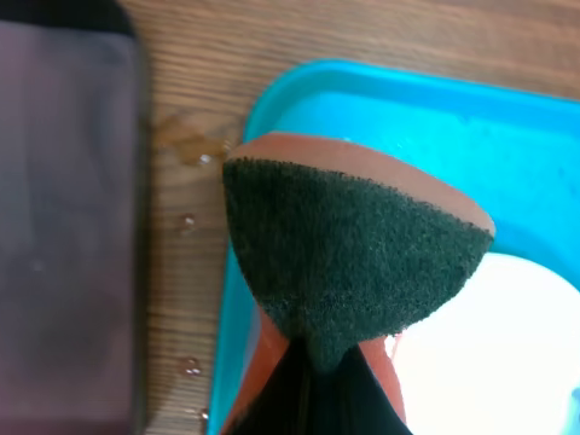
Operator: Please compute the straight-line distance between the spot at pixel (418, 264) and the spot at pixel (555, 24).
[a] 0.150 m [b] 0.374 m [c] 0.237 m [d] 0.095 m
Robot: c
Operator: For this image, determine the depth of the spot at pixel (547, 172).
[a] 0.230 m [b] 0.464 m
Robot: a
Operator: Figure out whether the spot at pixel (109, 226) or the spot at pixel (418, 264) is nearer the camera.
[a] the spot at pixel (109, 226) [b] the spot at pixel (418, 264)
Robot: b
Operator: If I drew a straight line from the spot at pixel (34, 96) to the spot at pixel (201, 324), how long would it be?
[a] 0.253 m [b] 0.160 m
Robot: b
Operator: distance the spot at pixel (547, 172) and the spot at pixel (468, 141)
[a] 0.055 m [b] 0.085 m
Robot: a
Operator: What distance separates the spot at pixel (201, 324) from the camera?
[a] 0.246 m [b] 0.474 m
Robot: a
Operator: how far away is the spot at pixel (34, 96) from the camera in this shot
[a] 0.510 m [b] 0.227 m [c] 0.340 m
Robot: b
